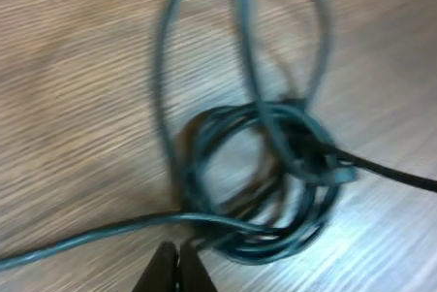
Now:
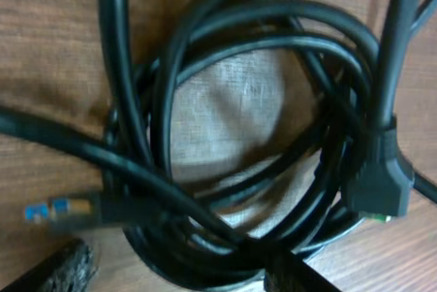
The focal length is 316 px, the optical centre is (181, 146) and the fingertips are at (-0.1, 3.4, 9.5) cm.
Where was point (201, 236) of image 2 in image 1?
[253, 237]
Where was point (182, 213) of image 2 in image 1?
[235, 229]
